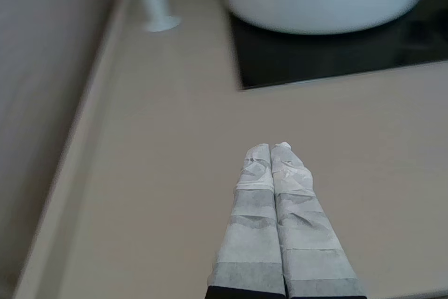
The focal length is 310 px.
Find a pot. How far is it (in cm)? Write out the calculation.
Pixel: (318, 14)
Endpoints: (238, 17), (397, 17)
Size in pixels = 397 − 238 = 159 px
Actual size ≈ 24.1 cm
Distance = focal length × actual size / size in pixels = 310 × 24.1 / 159 = 47.0 cm
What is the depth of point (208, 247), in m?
0.269
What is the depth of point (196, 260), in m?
0.263
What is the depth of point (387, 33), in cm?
44.4
